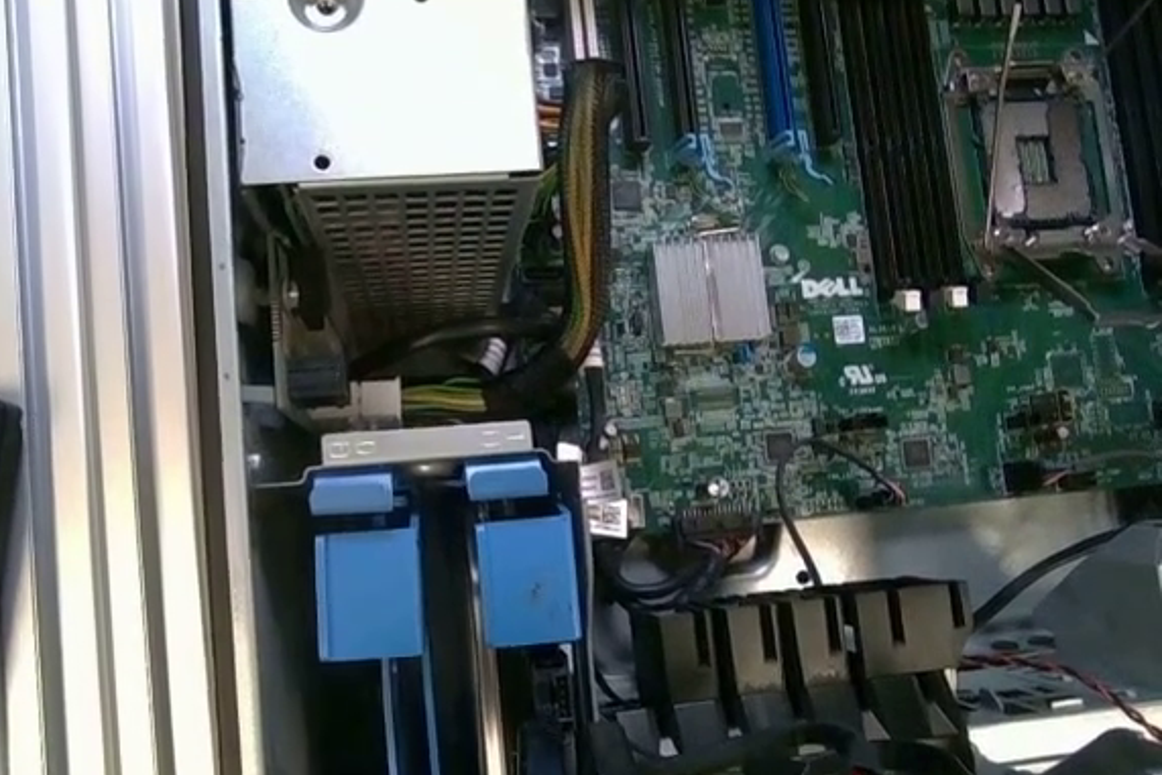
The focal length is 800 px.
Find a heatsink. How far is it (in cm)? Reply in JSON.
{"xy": [711, 287], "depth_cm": 30.8}
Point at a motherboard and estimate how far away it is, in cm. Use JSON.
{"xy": [902, 275], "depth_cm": 32.2}
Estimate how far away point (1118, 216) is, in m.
0.34
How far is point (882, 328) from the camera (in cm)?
32.3
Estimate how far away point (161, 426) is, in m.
0.32
